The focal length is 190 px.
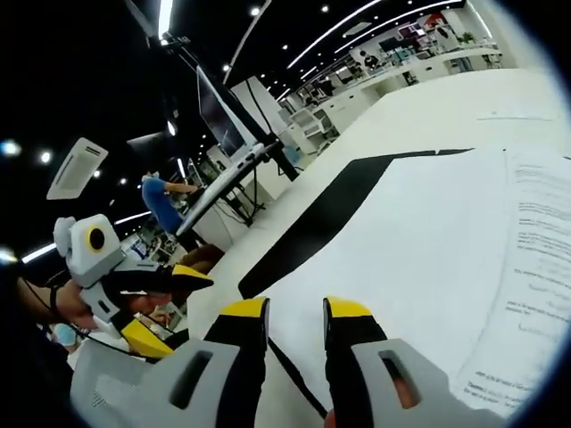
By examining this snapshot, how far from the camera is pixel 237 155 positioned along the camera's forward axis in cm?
49.9

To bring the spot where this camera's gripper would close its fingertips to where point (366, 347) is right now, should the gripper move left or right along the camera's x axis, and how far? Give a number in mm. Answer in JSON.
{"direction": "right", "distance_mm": 23}

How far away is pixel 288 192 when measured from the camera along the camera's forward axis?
1.512 feet

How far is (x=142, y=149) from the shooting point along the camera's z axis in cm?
106.9

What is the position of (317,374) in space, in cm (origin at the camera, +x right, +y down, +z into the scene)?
(1.8, 11.5, 10.3)

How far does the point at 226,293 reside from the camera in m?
0.28

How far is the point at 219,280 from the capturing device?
33.7 centimetres

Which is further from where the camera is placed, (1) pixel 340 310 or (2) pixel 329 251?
(2) pixel 329 251

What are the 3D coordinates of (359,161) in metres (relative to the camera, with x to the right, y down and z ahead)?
(0.130, -0.110, 0.340)

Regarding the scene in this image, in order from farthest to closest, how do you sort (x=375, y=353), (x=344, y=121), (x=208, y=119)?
1. (x=344, y=121)
2. (x=208, y=119)
3. (x=375, y=353)

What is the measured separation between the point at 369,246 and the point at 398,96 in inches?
29.28

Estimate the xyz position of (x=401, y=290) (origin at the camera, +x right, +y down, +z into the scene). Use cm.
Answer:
(8.2, 5.4, 11.6)

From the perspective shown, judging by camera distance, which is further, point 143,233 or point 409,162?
point 143,233

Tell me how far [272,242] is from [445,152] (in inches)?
12.21

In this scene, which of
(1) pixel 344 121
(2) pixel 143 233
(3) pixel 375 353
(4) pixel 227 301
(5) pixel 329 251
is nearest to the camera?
(3) pixel 375 353

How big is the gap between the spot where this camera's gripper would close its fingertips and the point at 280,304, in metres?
0.07

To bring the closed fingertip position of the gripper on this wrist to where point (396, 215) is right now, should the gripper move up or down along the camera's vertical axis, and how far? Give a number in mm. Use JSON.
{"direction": "up", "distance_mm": 65}

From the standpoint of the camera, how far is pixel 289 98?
4.57 m

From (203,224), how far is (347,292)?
5.367 feet

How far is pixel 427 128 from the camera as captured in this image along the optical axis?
257 millimetres

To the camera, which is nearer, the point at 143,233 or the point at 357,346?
the point at 357,346

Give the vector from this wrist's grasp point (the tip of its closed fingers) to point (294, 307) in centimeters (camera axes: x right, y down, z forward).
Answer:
(-0.1, 2.7, 5.0)

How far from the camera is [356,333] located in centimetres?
6.6

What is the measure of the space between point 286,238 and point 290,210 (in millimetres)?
88

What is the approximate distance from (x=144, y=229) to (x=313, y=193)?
5.63 meters

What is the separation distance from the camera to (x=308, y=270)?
0.21m

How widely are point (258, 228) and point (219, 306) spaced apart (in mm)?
191
